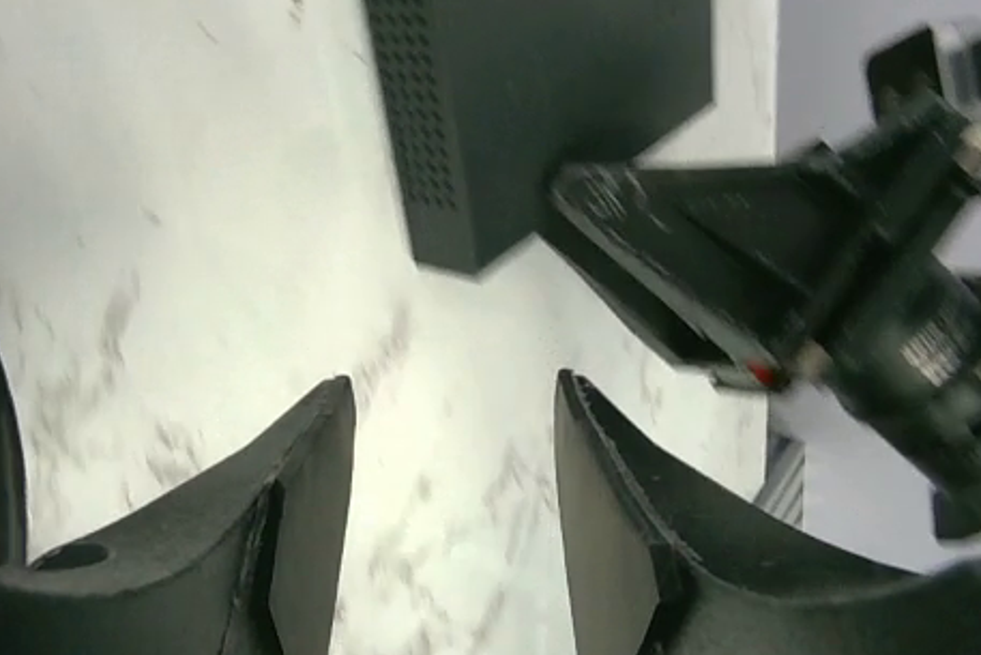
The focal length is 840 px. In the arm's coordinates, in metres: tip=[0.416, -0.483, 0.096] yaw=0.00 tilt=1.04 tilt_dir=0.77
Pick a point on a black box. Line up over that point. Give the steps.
Black box: pixel (539, 9)
Where the gripper would land: (196, 316)
Error right in the image ≈ 0.096 m
Error up in the image ≈ 0.073 m
Image right, in the arm's axes = (cos(yaw), sin(yaw)) = (cos(0.00), sin(0.00)) = (1.000, 0.000)
Image up, in the arm's axes = (-sin(yaw), cos(yaw)) = (0.000, 1.000)
Move = error right · image right + error up · image up = 0.096 · (1.000, 0.000) + 0.073 · (0.000, 1.000) = (0.096, 0.073) m
Goal = tip + move = (0.416, -0.483) + (0.096, 0.073) = (0.512, -0.410) m
Length of the move = √(0.096² + 0.073²) = 0.121 m
Lined up before the move (within 0.02 m)? 0.121 ≥ 0.02, so no
